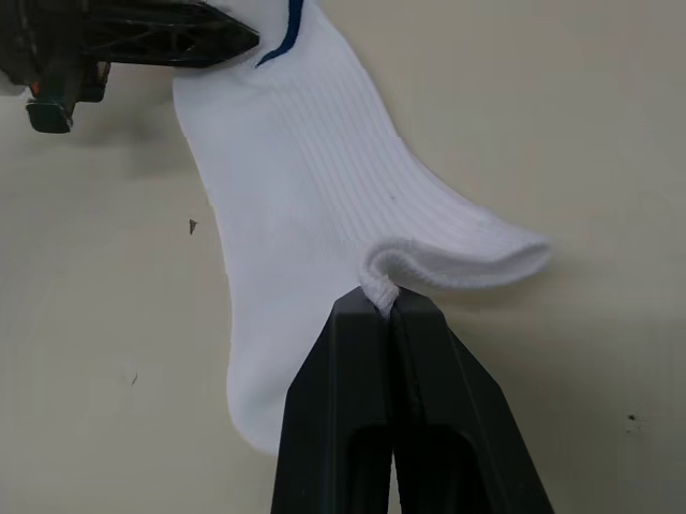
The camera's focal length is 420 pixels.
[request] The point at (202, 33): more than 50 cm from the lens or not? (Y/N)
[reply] N.
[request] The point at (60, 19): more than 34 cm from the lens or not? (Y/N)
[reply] N.
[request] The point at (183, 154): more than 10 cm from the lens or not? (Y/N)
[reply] Y.
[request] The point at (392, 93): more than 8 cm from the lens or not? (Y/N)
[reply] Y.
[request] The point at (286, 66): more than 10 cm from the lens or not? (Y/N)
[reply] Y.
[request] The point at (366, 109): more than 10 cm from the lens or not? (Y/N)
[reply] Y.
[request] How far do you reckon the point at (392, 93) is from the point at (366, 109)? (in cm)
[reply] 1.4
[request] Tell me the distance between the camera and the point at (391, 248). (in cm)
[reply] 10.0
